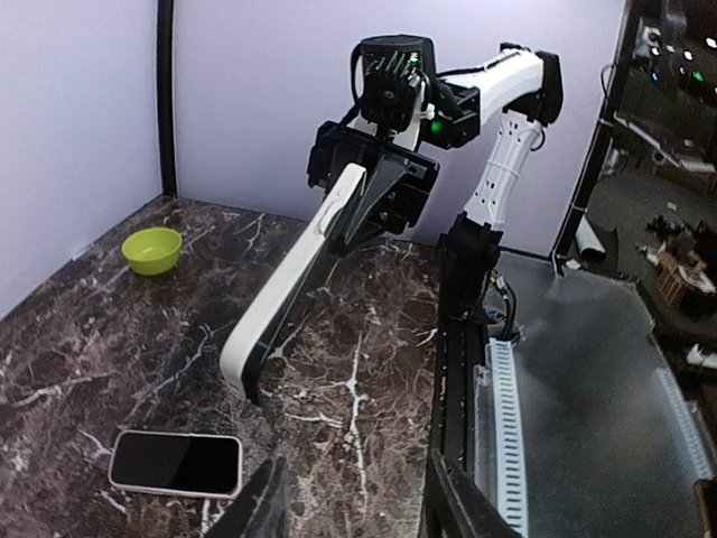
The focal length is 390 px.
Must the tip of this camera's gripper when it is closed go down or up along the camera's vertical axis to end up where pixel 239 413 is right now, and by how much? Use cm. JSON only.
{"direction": "down", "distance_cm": 12.0}

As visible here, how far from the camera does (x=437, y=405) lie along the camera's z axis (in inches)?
18.94

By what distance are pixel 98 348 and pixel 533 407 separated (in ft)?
2.089

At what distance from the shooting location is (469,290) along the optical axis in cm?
64.9

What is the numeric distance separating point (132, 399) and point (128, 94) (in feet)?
2.220

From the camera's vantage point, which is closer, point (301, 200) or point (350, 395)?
point (350, 395)

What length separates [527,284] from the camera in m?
0.744

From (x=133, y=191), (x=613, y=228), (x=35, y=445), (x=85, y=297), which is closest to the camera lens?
(x=35, y=445)

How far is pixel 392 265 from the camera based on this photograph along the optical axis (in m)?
0.751

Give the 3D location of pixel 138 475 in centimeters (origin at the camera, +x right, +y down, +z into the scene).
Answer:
(-22.6, 22.0, 32.9)

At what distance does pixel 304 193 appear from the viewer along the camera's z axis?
0.917m

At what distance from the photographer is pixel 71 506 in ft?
0.932

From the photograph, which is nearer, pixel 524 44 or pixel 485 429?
pixel 485 429

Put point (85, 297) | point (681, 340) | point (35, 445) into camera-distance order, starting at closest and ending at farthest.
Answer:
point (35, 445), point (85, 297), point (681, 340)

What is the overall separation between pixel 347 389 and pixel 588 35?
79.3cm

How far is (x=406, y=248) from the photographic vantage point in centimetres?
80.9

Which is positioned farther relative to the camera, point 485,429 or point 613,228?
point 613,228

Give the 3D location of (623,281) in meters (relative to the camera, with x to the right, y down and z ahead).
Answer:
(0.701, 0.029, 0.811)

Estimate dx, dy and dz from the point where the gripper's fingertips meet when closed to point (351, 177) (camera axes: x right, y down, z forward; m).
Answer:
(-0.001, -0.109, 0.132)

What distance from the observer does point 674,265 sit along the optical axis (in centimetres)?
240.4

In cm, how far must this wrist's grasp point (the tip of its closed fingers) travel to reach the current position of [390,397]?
41.2

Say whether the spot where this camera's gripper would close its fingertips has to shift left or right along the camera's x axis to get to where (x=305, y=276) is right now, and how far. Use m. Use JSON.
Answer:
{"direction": "left", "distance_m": 0.024}

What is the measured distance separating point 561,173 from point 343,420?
0.683 metres

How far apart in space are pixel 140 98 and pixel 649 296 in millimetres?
1345

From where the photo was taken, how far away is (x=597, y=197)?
386.8 cm

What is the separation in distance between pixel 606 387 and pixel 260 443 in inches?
21.27

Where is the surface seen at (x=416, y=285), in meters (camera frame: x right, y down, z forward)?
(0.123, 0.027, 0.701)
